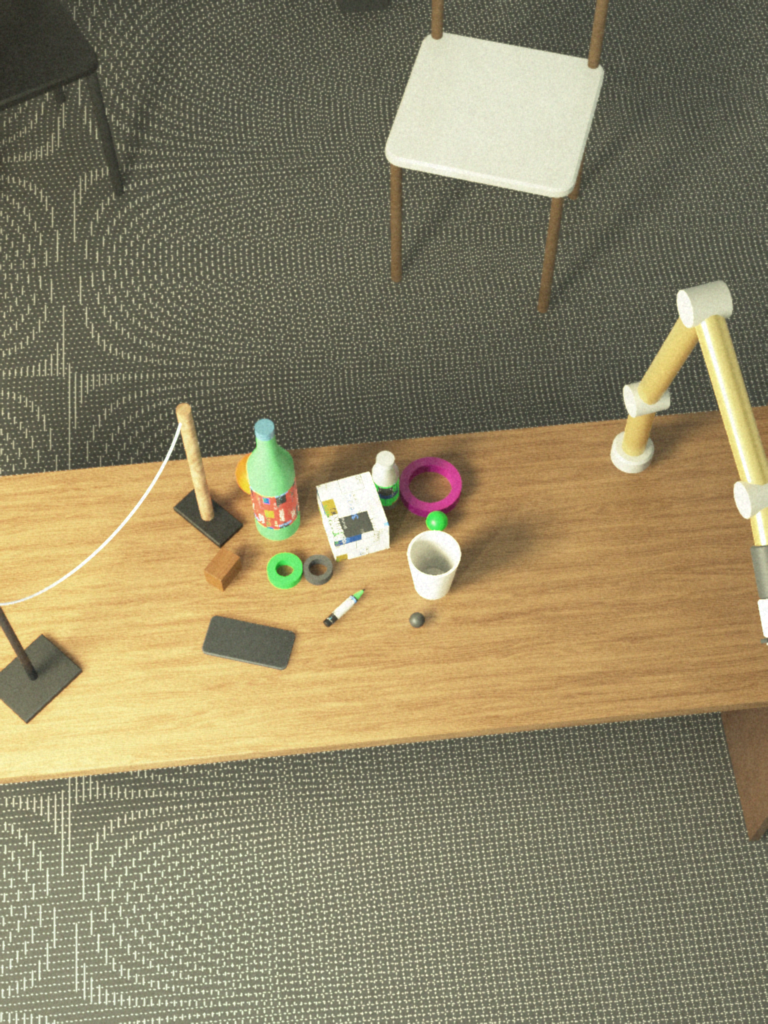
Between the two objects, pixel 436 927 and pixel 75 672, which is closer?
pixel 75 672

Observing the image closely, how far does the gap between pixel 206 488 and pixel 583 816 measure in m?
1.171

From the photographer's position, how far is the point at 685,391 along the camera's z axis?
11.876 feet

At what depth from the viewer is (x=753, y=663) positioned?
7.958 ft

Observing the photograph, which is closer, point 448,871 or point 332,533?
point 332,533

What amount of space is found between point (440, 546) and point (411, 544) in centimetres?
6.2

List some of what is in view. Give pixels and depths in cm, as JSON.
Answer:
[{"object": "block", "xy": [223, 569], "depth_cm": 247.0}, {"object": "box", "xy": [353, 516], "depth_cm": 247.5}]

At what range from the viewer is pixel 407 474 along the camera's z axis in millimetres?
2577

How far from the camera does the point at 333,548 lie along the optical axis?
2.505 metres

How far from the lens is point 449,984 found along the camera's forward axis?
9.658 ft

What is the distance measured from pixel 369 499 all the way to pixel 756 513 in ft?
2.180

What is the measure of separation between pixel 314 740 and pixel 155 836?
0.869m

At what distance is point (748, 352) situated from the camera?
3.674 meters

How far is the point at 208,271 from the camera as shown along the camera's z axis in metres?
3.810

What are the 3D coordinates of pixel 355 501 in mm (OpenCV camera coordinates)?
(-48, -18, 2489)

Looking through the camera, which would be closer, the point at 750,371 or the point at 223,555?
the point at 223,555

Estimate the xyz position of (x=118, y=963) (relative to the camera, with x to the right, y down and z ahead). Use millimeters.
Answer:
(-528, 899, 2969)

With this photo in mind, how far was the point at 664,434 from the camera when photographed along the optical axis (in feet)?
8.662
